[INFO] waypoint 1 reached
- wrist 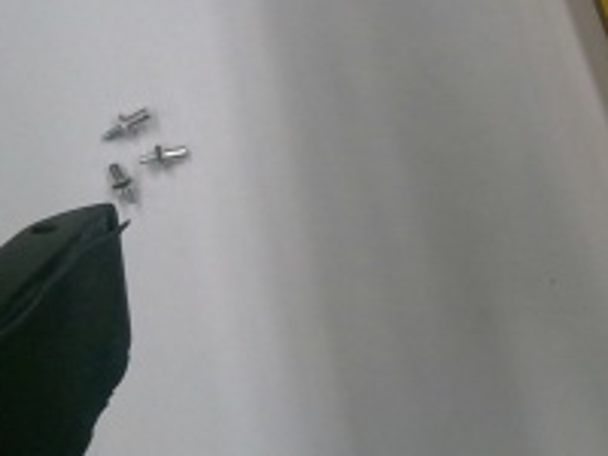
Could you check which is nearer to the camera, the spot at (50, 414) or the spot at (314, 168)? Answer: spot at (50, 414)
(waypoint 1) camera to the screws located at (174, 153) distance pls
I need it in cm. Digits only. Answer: 24.6
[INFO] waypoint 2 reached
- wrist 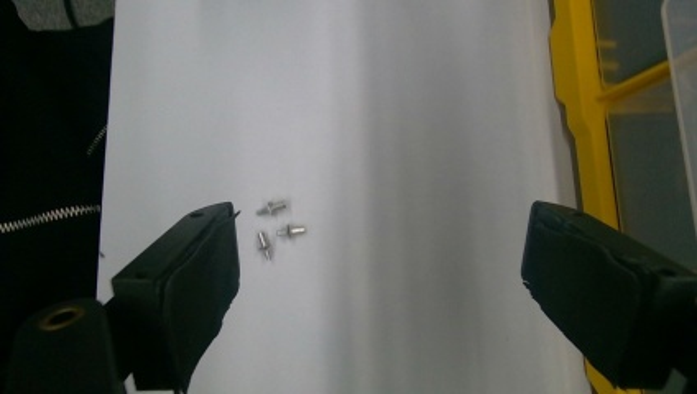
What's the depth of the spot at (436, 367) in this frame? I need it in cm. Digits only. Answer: 22.0
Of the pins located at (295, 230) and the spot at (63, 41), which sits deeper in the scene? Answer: spot at (63, 41)
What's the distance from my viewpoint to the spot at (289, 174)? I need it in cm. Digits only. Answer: 22.2
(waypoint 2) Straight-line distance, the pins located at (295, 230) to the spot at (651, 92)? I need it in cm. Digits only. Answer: 22.0
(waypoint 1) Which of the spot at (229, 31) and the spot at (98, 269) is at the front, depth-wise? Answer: spot at (98, 269)
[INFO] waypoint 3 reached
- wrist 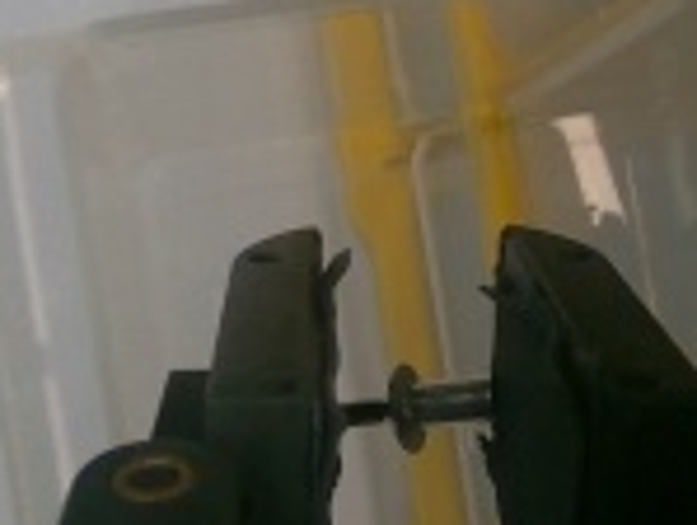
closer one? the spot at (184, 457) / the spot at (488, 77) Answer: spot at (184, 457)
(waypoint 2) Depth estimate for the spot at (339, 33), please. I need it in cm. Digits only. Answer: 23.8
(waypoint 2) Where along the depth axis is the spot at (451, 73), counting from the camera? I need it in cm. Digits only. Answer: 24.6
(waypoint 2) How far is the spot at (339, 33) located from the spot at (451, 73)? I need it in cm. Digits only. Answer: 8.1
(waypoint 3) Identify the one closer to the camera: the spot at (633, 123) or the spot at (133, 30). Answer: spot at (133, 30)
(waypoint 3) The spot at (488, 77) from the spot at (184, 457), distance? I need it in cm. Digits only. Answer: 11.1
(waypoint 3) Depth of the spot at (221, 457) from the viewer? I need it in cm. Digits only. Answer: 7.4
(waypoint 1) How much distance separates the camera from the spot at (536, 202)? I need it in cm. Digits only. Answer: 25.8
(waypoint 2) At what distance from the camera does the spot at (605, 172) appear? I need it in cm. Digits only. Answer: 22.6
